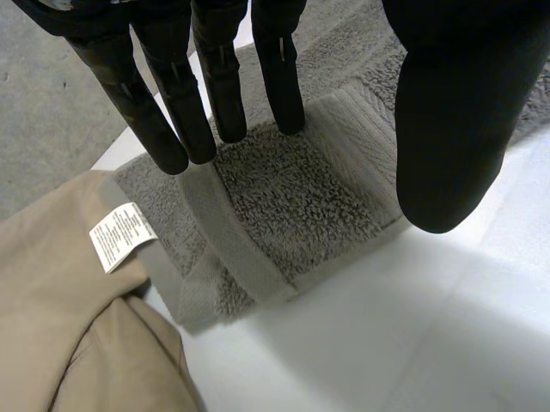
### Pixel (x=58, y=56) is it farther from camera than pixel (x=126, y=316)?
yes

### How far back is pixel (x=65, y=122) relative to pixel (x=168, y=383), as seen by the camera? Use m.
0.340

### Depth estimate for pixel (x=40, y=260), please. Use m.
0.228

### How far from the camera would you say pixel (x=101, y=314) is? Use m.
0.185

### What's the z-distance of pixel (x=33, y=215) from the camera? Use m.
0.256

